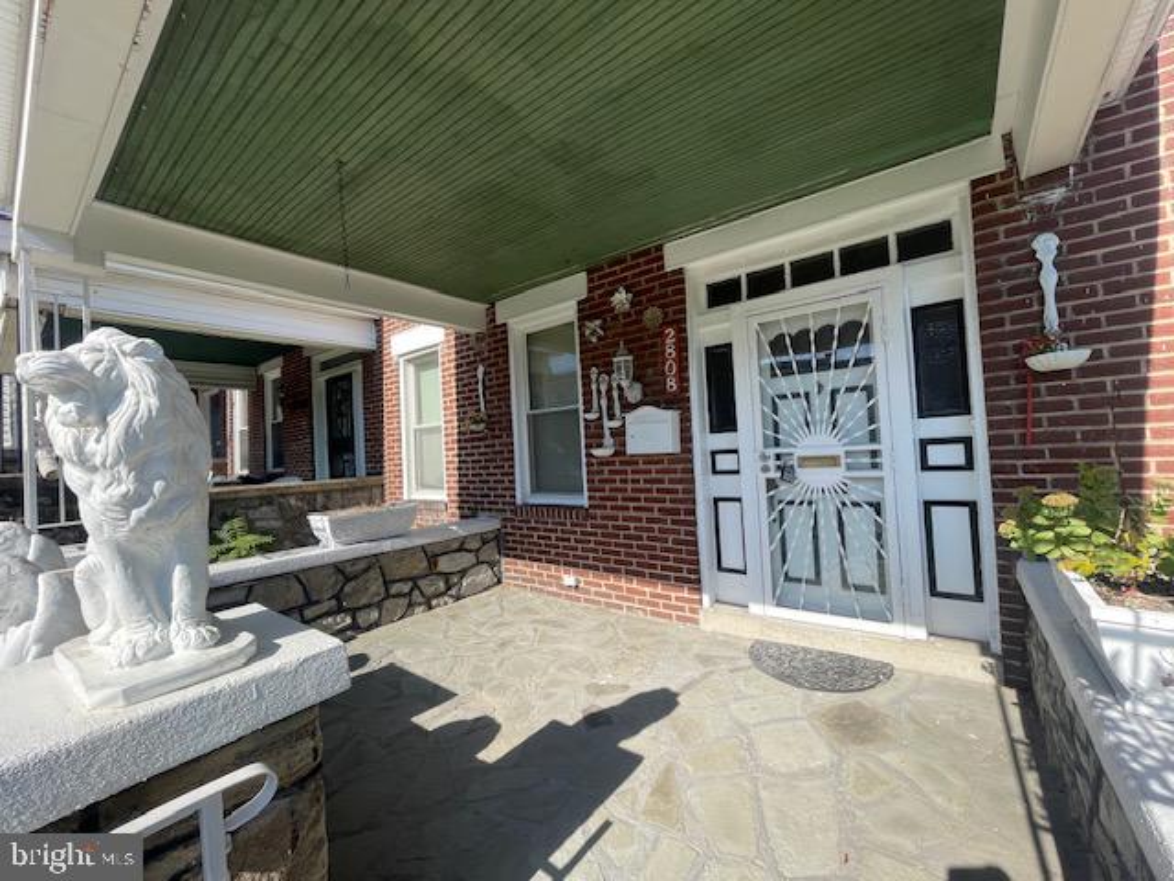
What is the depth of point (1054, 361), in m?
2.449
